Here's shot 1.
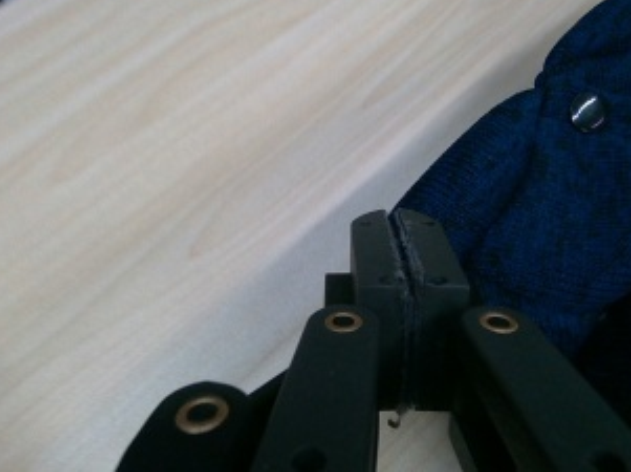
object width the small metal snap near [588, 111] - 10 millimeters
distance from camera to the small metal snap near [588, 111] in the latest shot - 130 millimeters
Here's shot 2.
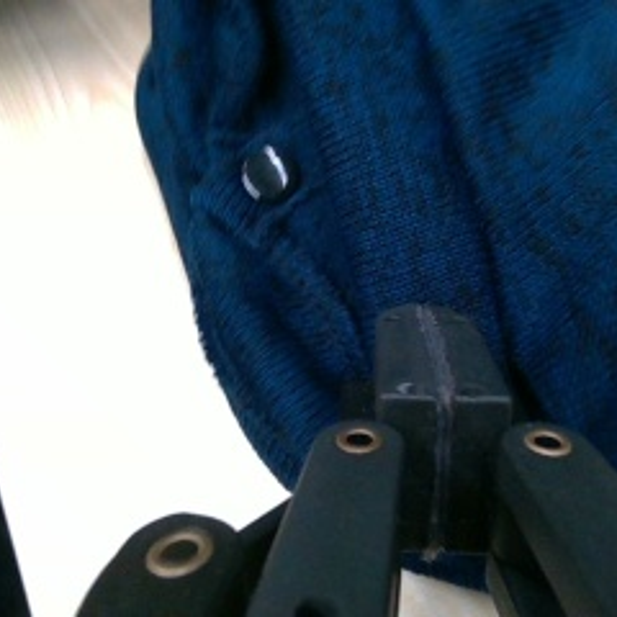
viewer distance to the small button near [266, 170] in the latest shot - 149 millimeters
